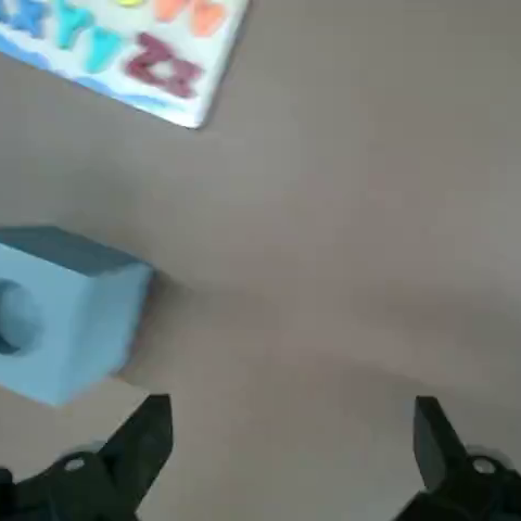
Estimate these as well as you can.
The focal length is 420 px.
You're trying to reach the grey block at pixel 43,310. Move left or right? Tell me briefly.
Left, no doubt.
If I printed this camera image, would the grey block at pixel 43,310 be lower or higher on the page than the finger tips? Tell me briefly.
The grey block at pixel 43,310 is higher in the camera image.
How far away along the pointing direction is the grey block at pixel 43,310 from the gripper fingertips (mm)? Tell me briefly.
The grey block at pixel 43,310: 105 mm.
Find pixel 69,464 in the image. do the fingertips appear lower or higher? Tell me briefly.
The fingertips are higher in the image.
